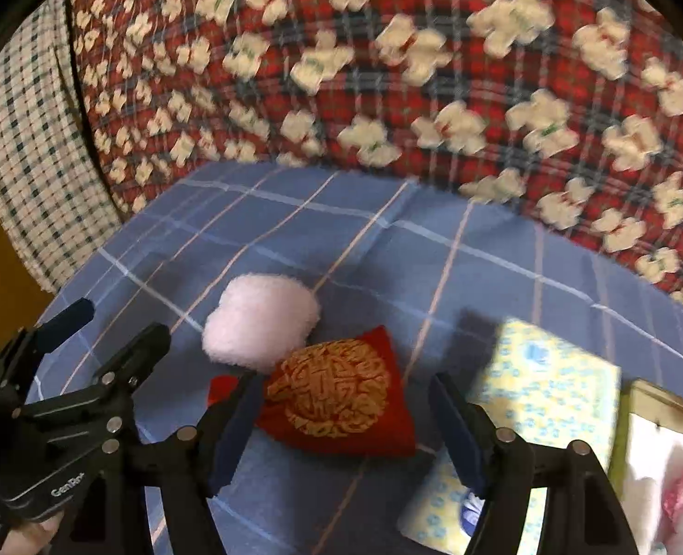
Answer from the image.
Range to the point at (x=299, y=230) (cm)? 28.6cm
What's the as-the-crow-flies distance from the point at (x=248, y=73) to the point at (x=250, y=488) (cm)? 42.7cm
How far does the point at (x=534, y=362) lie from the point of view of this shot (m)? 0.116m
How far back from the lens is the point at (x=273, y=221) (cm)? 30.3cm
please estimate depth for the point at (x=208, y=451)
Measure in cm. 6.2cm
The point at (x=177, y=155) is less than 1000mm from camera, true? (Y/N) Y
